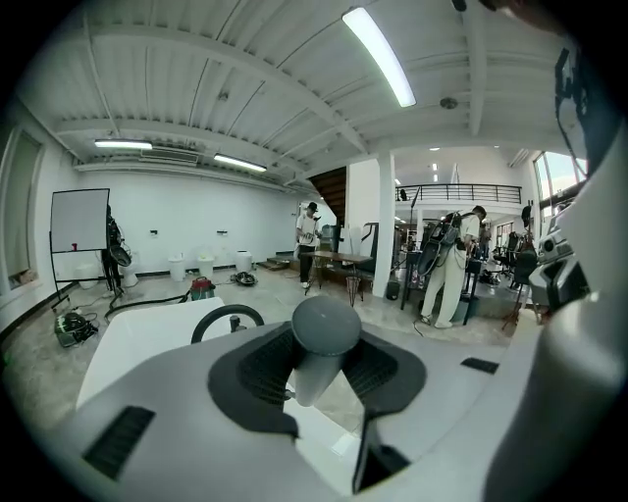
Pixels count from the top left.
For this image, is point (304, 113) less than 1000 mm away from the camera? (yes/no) No
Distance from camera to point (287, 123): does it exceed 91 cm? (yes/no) Yes
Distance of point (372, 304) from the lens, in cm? About 228.1 cm
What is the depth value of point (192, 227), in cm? About 327.4 cm
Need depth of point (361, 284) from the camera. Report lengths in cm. About 287.5 cm
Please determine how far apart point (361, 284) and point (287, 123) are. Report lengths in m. About 3.305 m
